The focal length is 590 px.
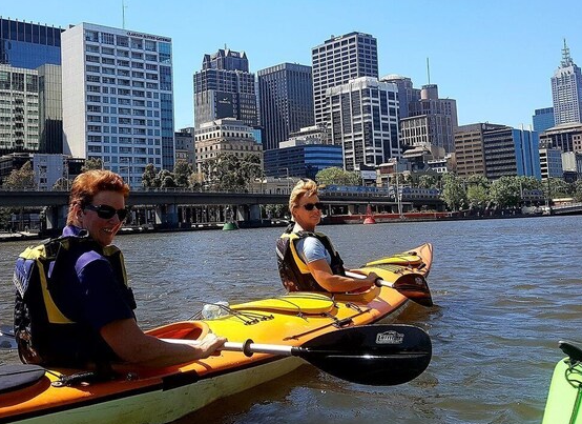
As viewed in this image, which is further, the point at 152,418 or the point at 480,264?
the point at 480,264

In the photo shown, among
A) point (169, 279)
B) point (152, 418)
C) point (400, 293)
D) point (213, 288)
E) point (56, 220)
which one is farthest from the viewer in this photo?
point (56, 220)

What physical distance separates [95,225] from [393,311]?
6.10m

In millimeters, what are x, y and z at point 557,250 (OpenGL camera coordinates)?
(11612, -1668, -26895)

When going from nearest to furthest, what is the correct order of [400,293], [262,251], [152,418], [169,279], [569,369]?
[569,369], [152,418], [400,293], [169,279], [262,251]

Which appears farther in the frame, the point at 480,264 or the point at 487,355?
the point at 480,264

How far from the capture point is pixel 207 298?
13.8m

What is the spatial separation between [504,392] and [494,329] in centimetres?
327

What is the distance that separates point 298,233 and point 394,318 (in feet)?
8.45

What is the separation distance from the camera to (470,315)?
11.0 meters

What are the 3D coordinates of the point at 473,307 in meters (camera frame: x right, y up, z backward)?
(3.50, -1.83, -11.79)

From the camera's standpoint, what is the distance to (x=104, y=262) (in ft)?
13.2

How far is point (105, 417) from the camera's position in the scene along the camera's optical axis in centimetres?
454

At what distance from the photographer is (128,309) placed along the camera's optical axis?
4226 mm

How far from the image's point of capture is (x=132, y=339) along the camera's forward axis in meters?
4.37

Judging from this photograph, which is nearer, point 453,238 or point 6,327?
point 6,327

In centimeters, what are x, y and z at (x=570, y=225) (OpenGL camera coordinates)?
(2898, -134, -6380)

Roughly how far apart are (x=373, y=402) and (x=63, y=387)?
326cm

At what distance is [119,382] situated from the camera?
15.1ft

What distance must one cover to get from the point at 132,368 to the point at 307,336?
8.04 ft

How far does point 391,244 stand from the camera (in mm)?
37910

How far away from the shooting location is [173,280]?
60.3 ft

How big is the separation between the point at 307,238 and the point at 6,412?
461 cm
